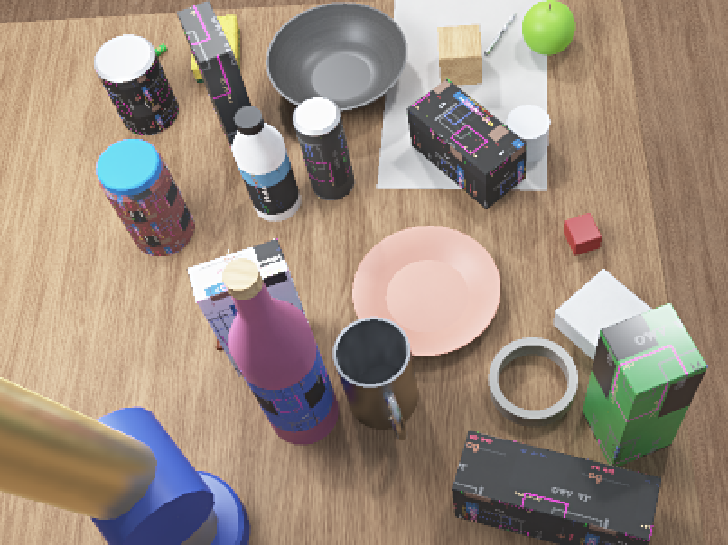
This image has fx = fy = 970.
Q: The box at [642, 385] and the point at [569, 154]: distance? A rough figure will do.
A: 17 inches
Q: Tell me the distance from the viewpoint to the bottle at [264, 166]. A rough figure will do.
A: 43 inches
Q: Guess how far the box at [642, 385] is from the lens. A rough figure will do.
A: 32 inches
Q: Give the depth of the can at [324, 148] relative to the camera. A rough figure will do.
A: 43 inches
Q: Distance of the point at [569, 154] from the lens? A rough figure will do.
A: 47 inches
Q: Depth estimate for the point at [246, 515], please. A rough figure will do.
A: 39 inches
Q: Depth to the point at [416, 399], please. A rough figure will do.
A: 41 inches
